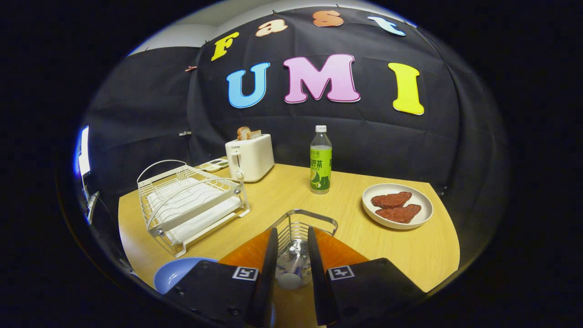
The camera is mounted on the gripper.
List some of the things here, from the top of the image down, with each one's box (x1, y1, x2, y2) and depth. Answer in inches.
- colorful letter cutout: [283, 54, 360, 103], 19.4 in
- colorful letter cutout: [226, 62, 270, 108], 29.0 in
- green labeled bottle: [310, 125, 332, 194], 14.8 in
- white toaster: [225, 134, 274, 182], 18.7 in
- white plate: [362, 184, 433, 230], 11.9 in
- brown meat steak: [371, 192, 412, 209], 12.4 in
- brown meat steak: [375, 204, 421, 224], 10.0 in

